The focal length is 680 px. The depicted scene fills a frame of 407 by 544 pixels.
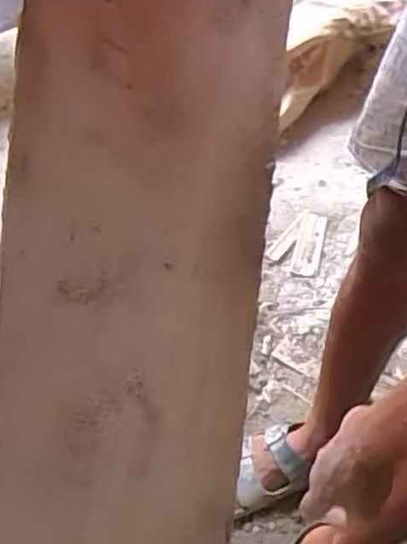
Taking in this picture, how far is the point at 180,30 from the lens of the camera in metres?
0.623

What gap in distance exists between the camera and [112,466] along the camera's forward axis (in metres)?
0.593

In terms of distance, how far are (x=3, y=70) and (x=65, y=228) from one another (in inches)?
53.22

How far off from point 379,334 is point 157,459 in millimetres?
320

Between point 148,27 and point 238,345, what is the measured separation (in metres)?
0.297

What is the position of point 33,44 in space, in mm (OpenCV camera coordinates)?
(-138, -183, 566)

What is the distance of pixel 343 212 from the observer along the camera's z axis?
54.43 inches

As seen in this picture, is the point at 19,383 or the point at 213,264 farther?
the point at 213,264

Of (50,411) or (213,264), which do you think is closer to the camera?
(50,411)

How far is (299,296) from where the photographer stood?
1.239m

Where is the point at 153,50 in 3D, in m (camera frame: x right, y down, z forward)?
(-0.044, -0.192, 0.612)

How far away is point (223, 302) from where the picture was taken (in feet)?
2.104

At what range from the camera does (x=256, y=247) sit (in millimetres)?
657

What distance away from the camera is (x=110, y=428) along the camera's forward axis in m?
0.593

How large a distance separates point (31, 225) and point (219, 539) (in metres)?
0.346

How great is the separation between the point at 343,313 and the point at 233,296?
0.209 metres

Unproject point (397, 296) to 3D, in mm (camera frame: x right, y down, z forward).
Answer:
(217, 28, 761)

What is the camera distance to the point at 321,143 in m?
1.509

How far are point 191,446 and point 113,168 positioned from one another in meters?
0.263

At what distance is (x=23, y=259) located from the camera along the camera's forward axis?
0.562 meters
